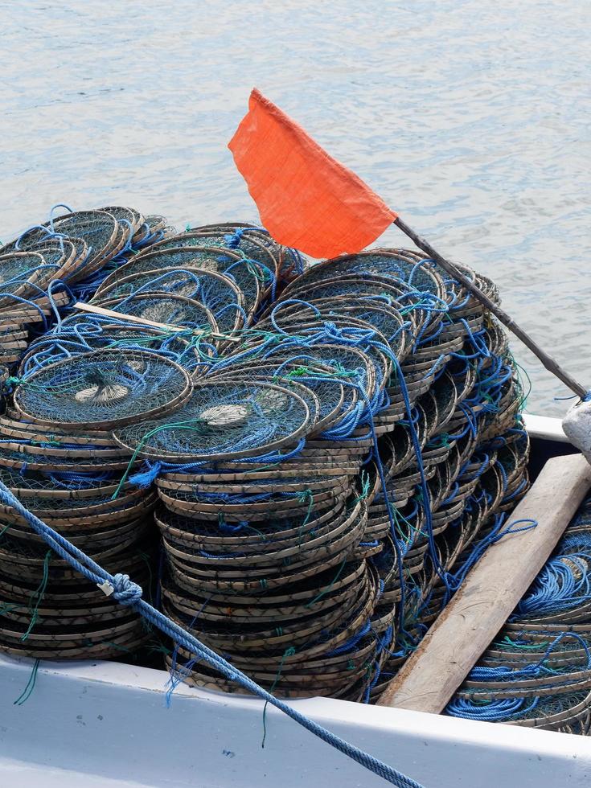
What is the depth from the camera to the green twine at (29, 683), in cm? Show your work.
Edges: (41, 661), (18, 706)
Real size parallel to the image plane ≈ 16.1 cm
Size in the image = √((41 - 18)² + (706 - 661)²) = 51 px
Focal length ≈ 1150 px
Depth = focal length · real size / size in the image = 1150 · 16.1 / 51 = 363.0 cm
